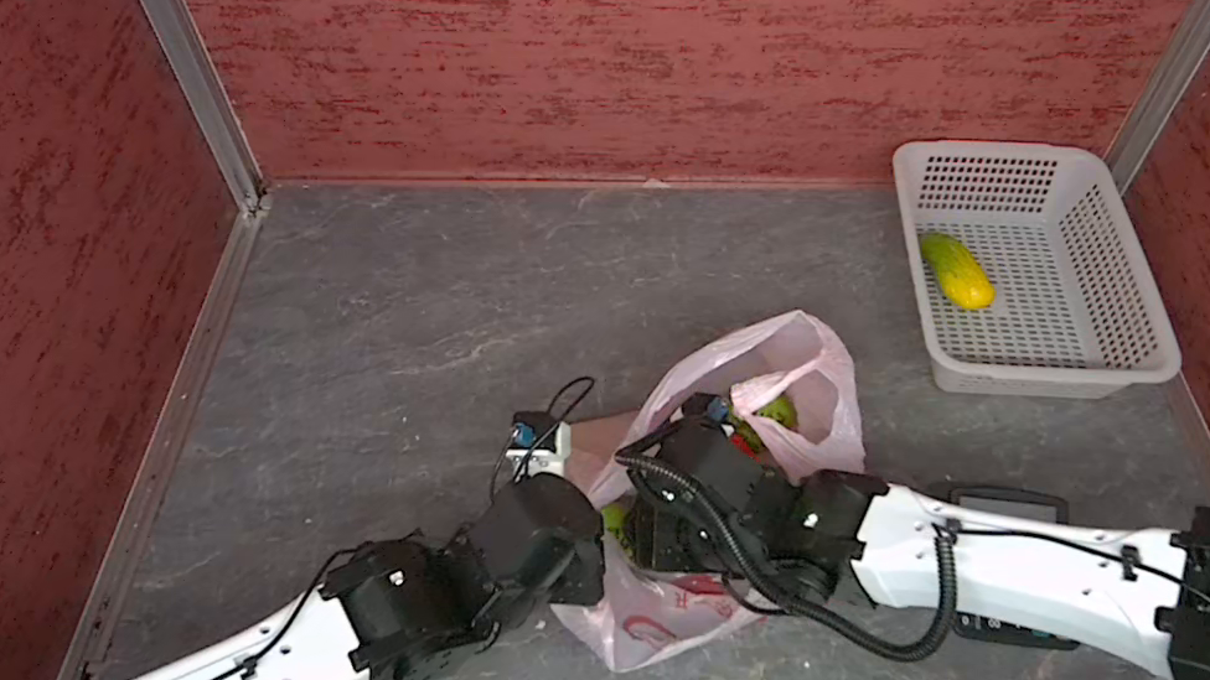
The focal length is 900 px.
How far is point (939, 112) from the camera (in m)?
1.181
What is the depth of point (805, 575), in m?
0.581
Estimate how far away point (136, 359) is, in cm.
101.7
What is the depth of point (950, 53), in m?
1.105
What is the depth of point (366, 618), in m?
0.530
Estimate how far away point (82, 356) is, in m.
0.910
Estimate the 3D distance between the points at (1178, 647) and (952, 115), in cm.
86.0
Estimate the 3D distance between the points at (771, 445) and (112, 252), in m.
0.722
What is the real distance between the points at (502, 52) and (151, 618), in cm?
71.4
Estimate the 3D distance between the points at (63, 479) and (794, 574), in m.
0.725
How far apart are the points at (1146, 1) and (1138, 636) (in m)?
0.859
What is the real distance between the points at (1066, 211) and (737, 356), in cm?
61.9
